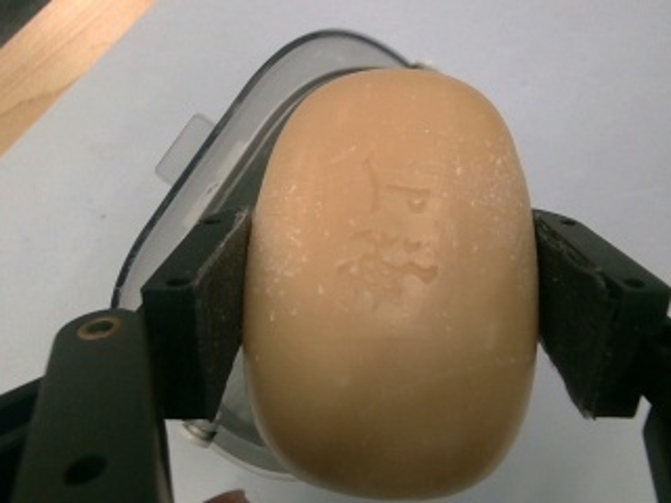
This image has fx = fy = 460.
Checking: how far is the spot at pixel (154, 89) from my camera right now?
7.8in

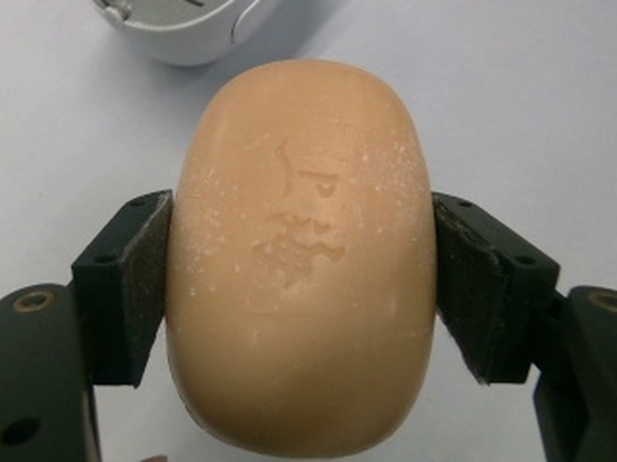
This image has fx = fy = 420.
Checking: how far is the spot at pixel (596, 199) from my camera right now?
8.5in

